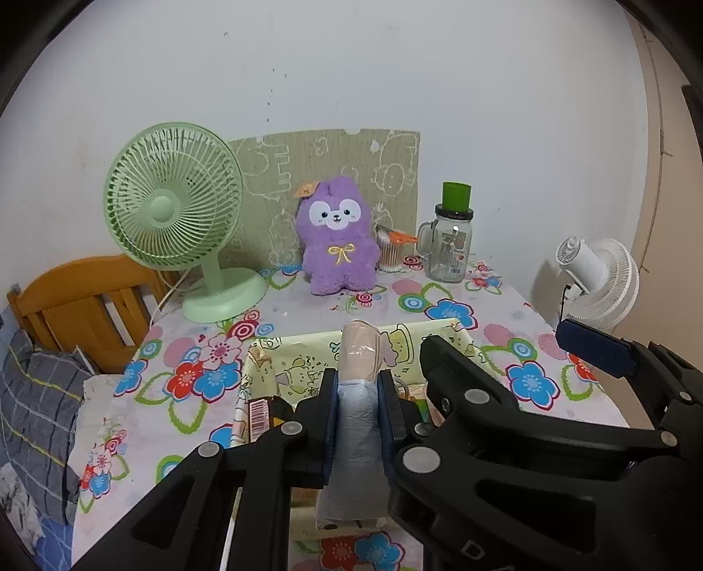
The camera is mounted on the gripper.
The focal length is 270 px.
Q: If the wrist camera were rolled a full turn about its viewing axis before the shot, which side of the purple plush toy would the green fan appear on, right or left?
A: Left.
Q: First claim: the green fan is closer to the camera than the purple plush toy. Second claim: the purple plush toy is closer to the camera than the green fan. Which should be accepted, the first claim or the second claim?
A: The first claim.
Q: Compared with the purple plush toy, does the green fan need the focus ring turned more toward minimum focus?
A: Yes.
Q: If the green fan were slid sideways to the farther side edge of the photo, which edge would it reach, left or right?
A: Right.
